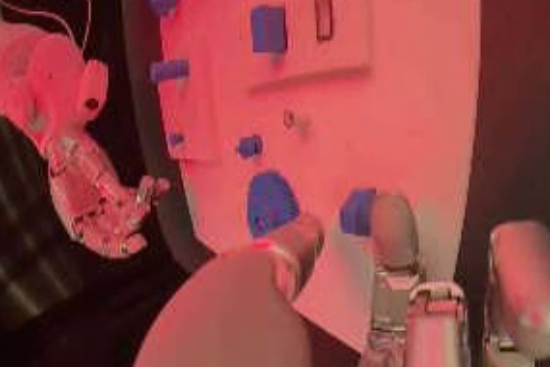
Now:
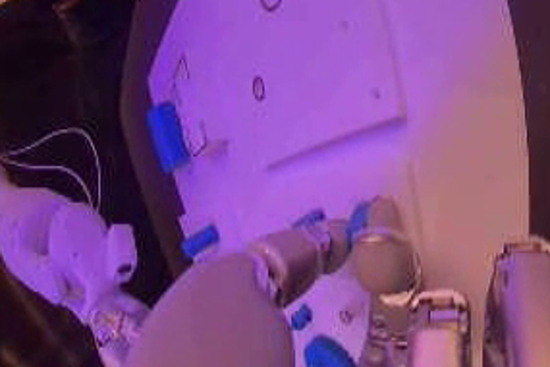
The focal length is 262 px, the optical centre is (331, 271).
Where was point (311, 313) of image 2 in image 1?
[260, 143]
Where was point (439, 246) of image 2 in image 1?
[390, 31]
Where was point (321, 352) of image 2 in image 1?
[262, 186]
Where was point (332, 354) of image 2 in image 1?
[273, 186]
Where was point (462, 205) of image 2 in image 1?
out of view
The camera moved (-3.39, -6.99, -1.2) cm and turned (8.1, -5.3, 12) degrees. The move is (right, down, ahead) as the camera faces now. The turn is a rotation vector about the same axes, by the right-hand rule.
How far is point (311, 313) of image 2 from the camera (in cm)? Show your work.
Same point in image 1: (260, 143)
Lens distortion: too large to triangulate
Depth ≈ 21.9 cm
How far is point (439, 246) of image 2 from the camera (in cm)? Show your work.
Same point in image 1: (390, 31)
Lens distortion: too large to triangulate
Depth ≈ 12.3 cm
